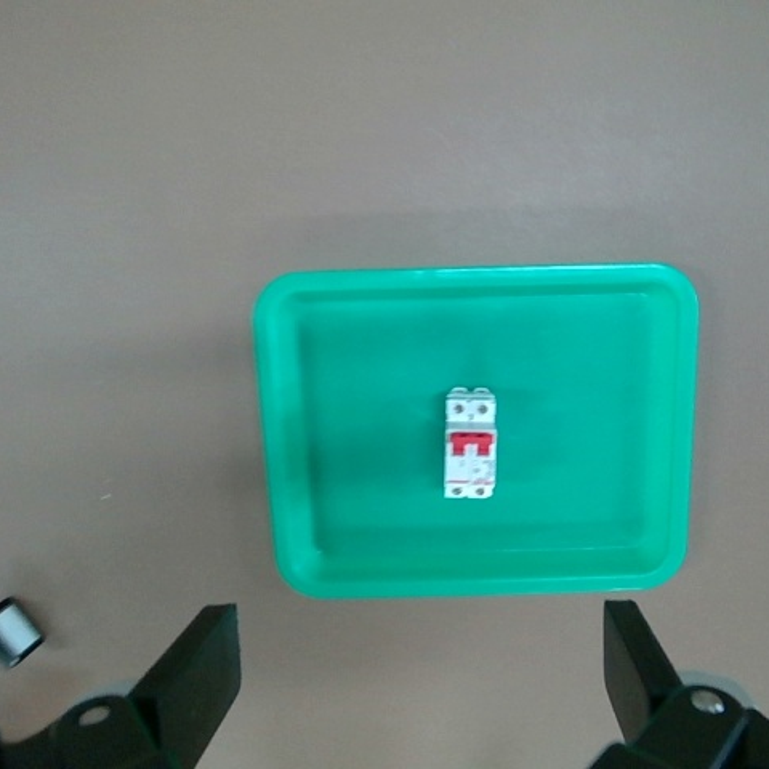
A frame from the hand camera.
**Question:** Is the breadth of the green tray at (292, 545) smaller than 0.2 m?
**Answer:** no

**Question:** Which is the more faraway one, the green tray at (292, 545) or the breaker at (471, 444)?
**Answer:** green tray

